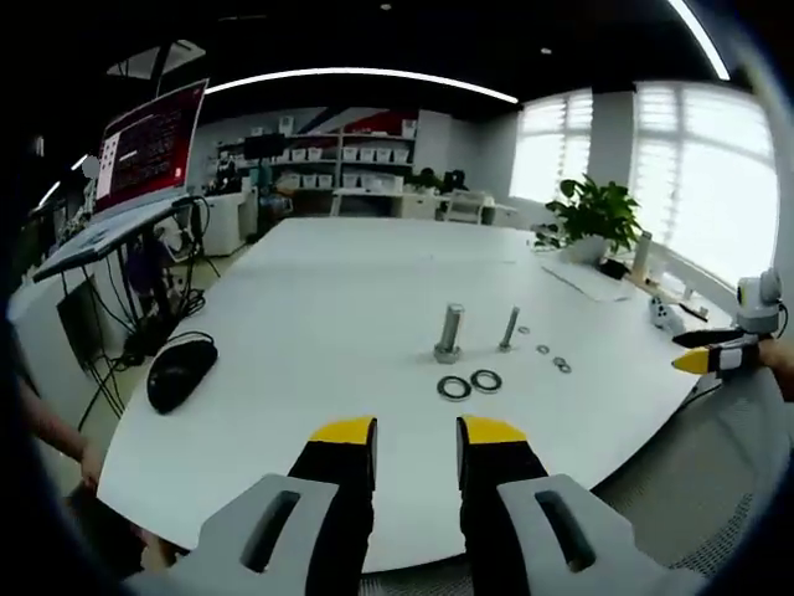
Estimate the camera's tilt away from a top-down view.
64 degrees
